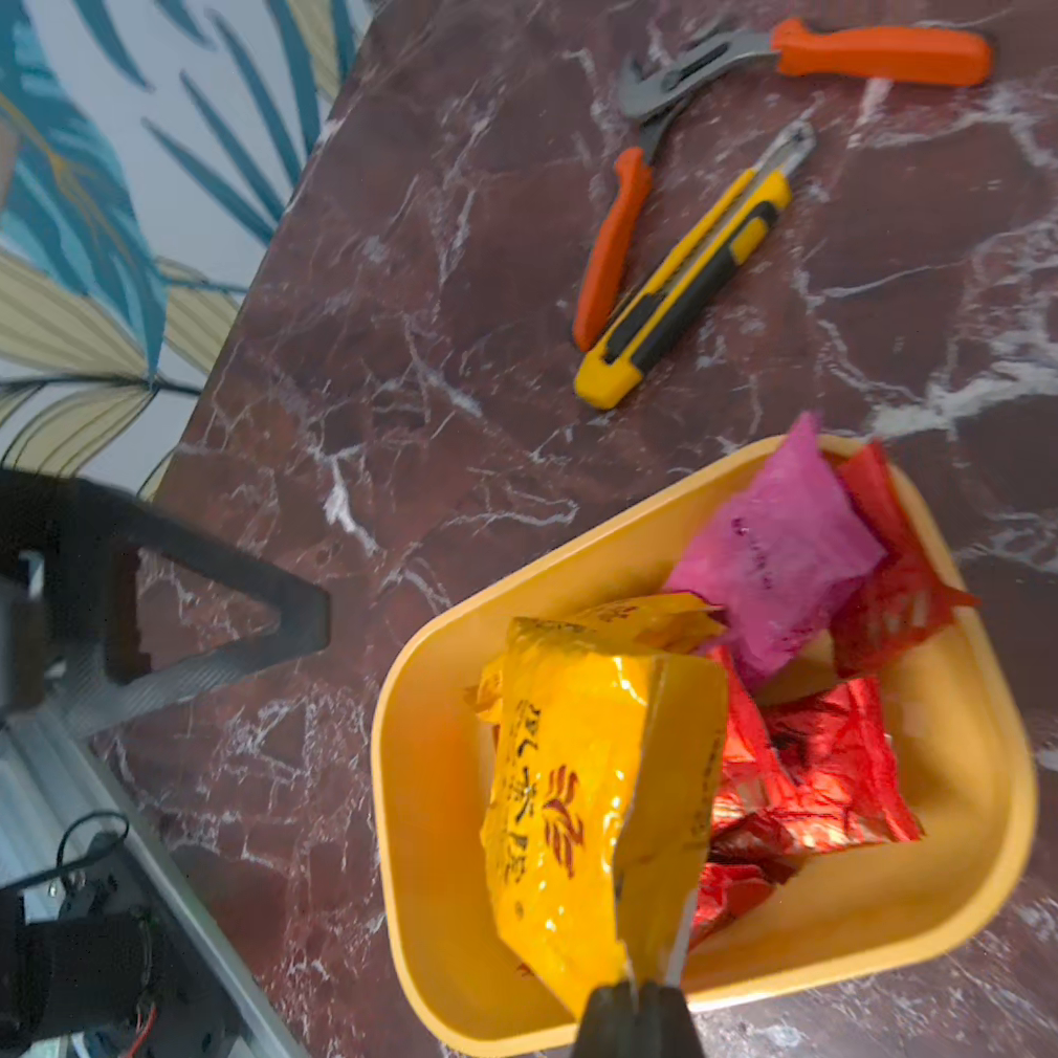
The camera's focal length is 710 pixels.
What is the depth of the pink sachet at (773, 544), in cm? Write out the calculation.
Physical span ≈ 5.4 cm
Edges: (726, 502), (841, 605)
Apparent span = √((841 - 726)² + (605 - 502)²) = 154 px
Distance from the camera = focal length × physical span / apparent span = 710 × 5.4 / 154 = 24.9 cm
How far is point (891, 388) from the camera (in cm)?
30.5
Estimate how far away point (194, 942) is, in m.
0.443
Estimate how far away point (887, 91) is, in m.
0.336
